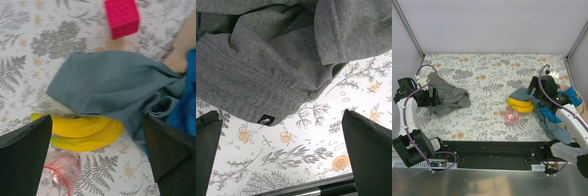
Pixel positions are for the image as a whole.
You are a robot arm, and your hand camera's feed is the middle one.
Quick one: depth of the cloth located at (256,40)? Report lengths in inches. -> Estimated at 6.6 in.
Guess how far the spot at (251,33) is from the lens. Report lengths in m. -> It's 0.172 m away.
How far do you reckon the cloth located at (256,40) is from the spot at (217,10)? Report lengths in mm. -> Somewhere around 44 mm.
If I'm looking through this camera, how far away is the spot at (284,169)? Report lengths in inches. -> The camera is 12.1 in from the spot at (284,169).
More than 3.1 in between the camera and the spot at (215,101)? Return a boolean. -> True
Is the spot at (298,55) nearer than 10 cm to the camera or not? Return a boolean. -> False
